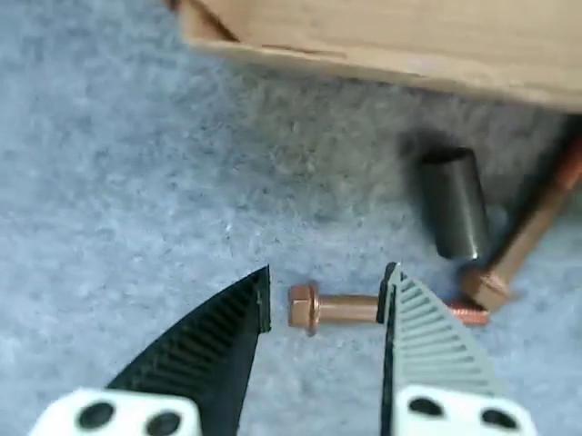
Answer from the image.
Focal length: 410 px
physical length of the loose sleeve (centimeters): 3.8
